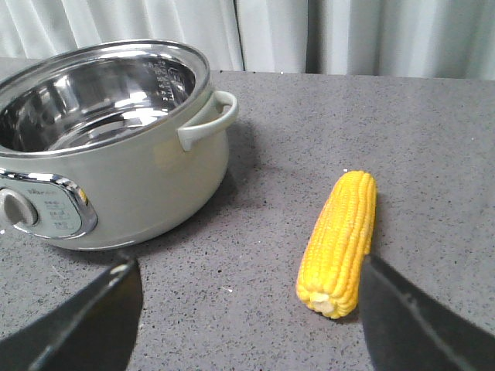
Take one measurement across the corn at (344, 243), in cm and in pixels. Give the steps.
Actual size ≈ 4.9 cm
Edge pixels: (311, 236), (369, 249)
Apparent size = sqrt((369 - 311)^2 + (249 - 236)^2) = 59 px
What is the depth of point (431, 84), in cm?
57.3
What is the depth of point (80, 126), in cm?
48.1
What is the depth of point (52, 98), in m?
0.454
